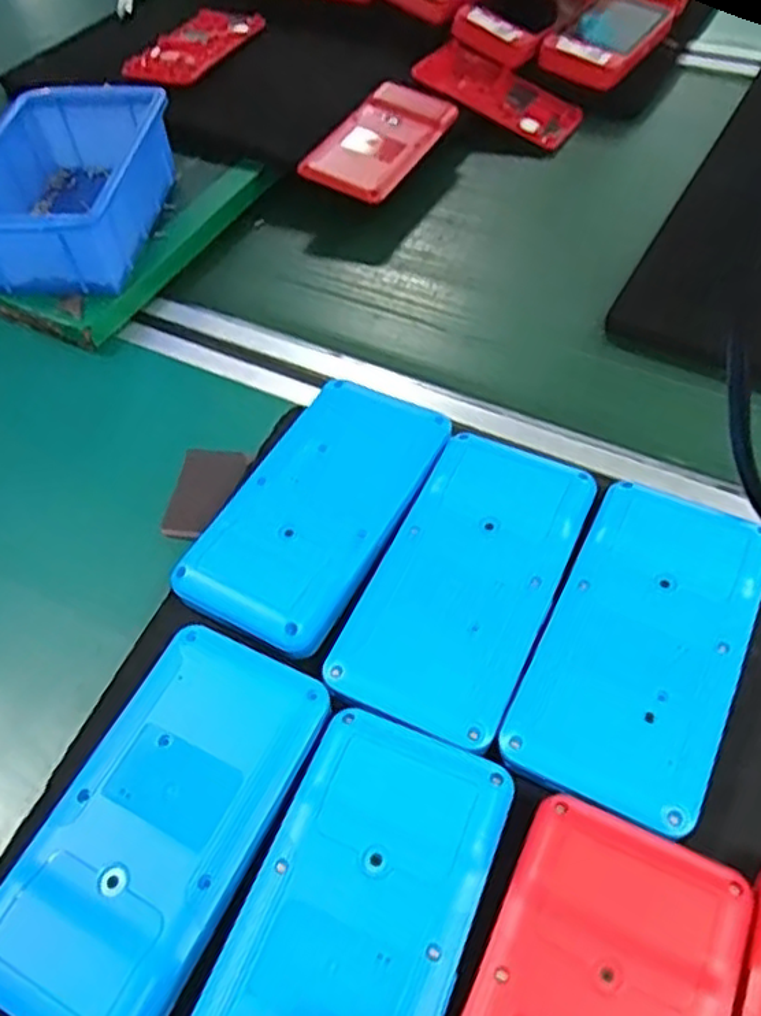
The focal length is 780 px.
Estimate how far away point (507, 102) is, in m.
0.566
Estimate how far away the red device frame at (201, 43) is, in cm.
60.5
